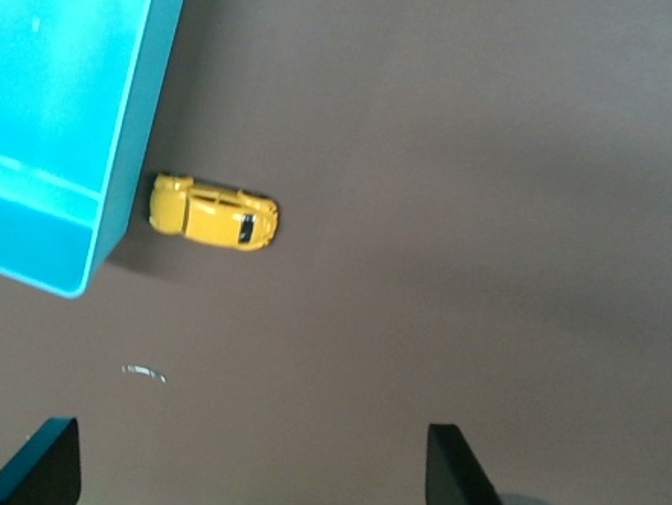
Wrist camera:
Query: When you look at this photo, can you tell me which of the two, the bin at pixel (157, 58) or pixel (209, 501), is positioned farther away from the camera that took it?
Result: Pixel (209, 501)
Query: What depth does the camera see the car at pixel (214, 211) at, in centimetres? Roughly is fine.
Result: 46 centimeters
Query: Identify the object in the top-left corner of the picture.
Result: It is a bright blue plastic bin.
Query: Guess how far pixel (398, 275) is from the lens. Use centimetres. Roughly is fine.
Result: 51 centimeters
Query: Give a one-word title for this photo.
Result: Playtime
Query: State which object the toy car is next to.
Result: The toy car is next to the blue bin.
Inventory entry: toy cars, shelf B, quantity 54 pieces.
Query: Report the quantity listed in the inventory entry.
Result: The quantity listed is 54 pieces.
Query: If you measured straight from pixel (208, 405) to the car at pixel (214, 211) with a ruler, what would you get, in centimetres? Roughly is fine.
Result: 21 centimeters
